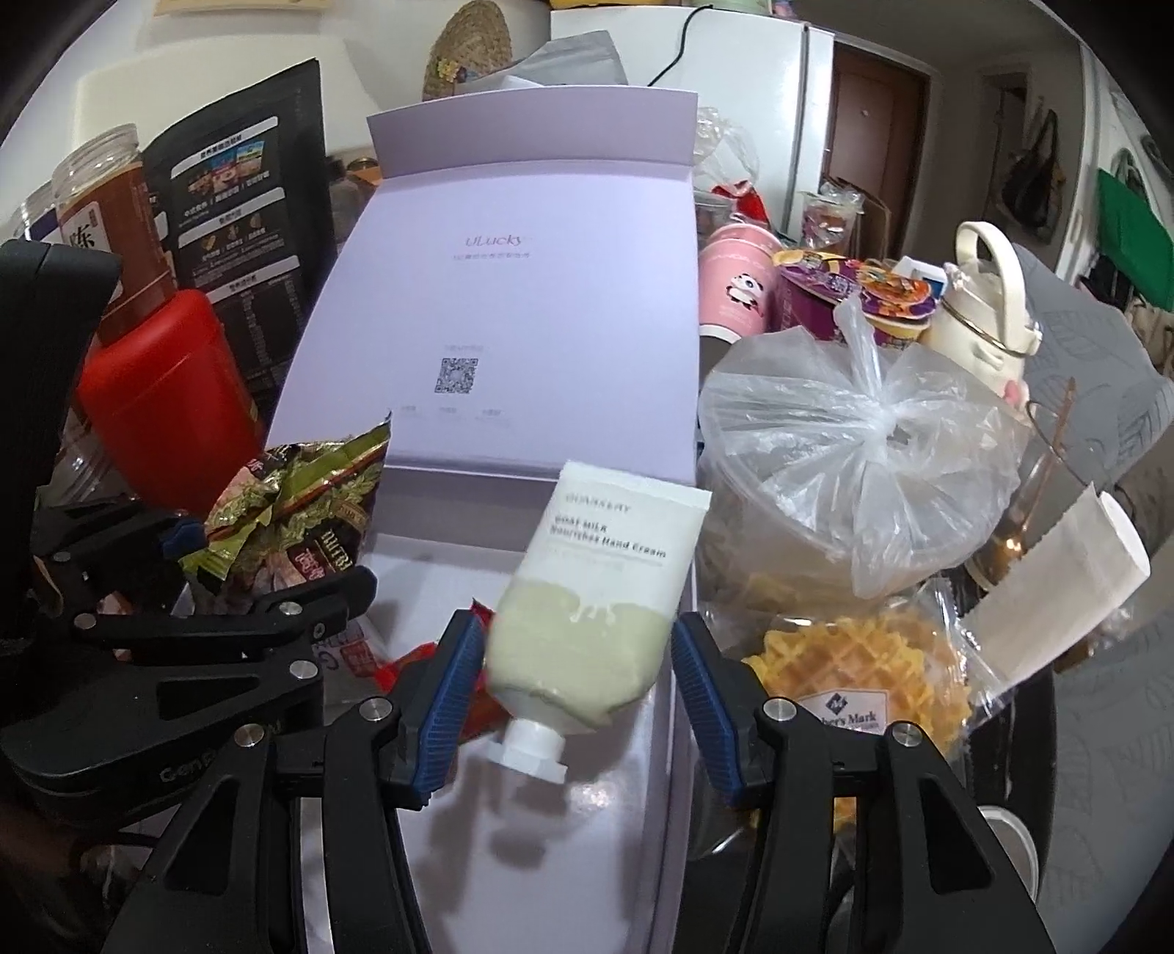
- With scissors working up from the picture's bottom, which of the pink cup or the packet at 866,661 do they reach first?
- the packet
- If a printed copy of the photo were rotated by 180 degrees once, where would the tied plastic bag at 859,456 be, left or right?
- left
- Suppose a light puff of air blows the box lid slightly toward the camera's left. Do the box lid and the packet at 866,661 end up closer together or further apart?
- further apart
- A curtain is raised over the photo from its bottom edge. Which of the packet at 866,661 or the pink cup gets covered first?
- the packet
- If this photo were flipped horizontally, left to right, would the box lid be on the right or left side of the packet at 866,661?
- right
